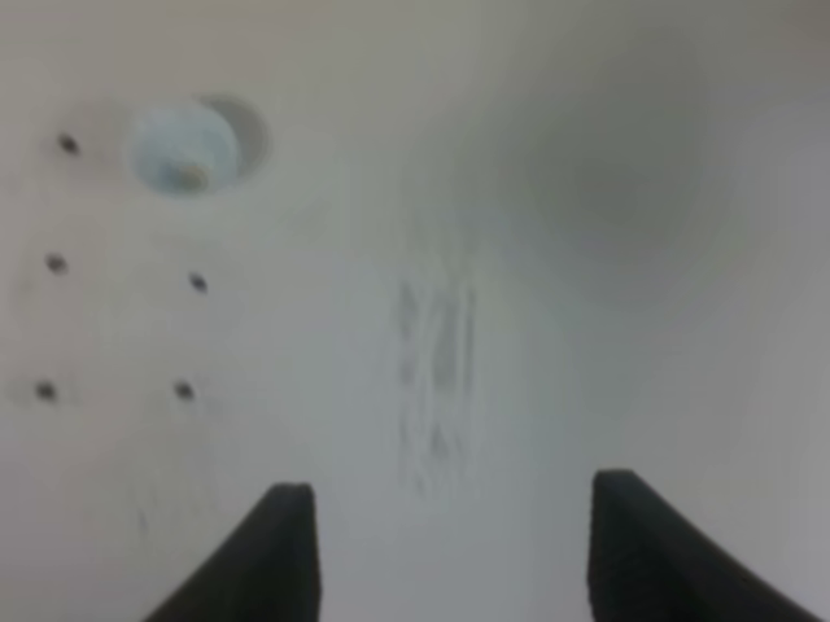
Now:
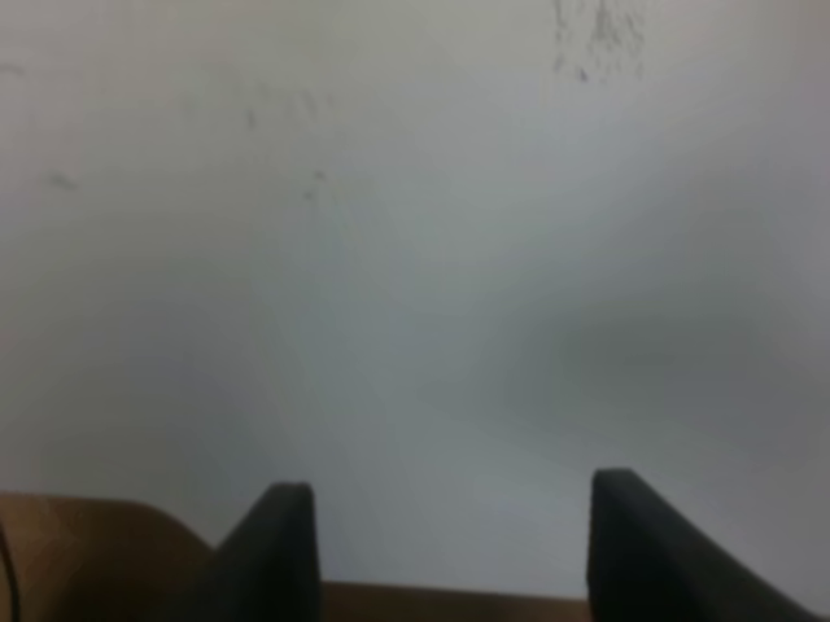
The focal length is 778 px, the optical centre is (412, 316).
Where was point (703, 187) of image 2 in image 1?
[508, 589]
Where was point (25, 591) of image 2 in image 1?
out of view
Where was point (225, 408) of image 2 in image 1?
out of view
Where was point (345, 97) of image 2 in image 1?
[227, 511]
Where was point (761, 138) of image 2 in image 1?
[551, 546]
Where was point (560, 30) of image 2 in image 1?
[403, 450]
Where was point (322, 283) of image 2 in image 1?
out of view
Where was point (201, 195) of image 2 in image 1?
[102, 604]
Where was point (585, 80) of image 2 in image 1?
[422, 495]
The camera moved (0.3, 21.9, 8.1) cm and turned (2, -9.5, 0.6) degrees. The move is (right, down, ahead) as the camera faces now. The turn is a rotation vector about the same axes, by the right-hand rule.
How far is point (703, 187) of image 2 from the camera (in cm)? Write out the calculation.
In image 1: (508, 589)
Lens distortion: small
Without the rotation = (508, 589) rotated by (-2, 9.5, -0.6) degrees = (648, 629)
Parallax in y = 629 - 187 = 442 px
Pixels from centre = 629 - 316 = 313 px
Depth = (focal length * move down - pixels from centre * move ahead) / parallax = (778 * 21.9 - 313 * 8.1) / 442 = (17038.2 - 2535.3) / 442 = 14502.9 / 442 = 32.8 cm
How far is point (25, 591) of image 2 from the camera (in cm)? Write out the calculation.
In image 1: out of view, so can't triangulate
Depth by eye ≈ 31.0 cm
